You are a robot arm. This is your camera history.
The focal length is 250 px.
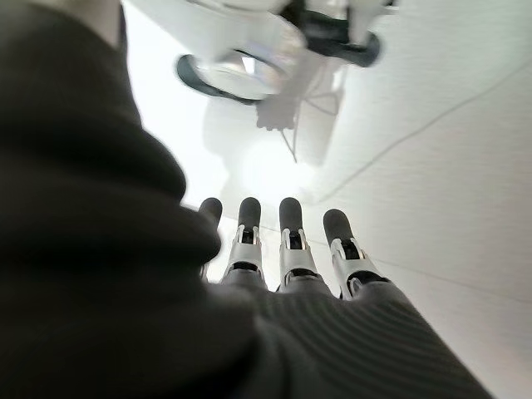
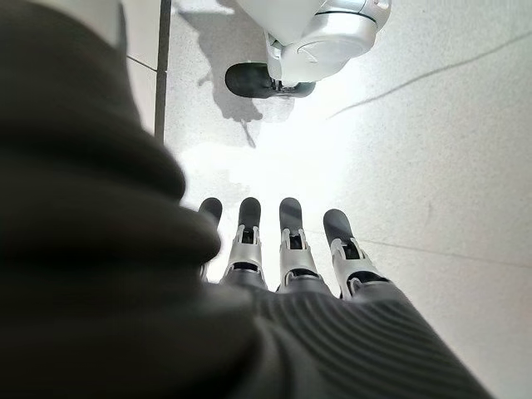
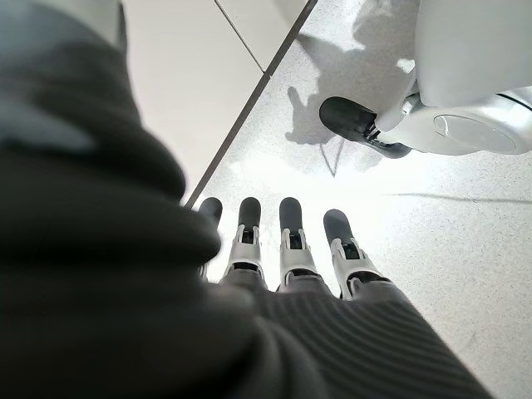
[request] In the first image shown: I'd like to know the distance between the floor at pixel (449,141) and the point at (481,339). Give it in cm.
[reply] 50.3
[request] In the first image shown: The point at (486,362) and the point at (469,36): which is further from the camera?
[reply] point at (486,362)
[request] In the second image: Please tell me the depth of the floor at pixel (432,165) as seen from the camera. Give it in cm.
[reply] 51.8
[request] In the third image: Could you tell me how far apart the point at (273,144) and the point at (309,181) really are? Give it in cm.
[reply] 11.1
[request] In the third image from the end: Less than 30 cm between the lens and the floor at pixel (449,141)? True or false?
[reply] false
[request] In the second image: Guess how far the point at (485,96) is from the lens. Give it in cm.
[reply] 47.8
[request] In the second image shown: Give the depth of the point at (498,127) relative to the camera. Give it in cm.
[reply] 48.9
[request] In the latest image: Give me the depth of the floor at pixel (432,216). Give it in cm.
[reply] 46.3
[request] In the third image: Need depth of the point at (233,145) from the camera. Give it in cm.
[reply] 56.0
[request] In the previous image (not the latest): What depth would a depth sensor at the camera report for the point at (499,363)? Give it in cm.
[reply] 61.5
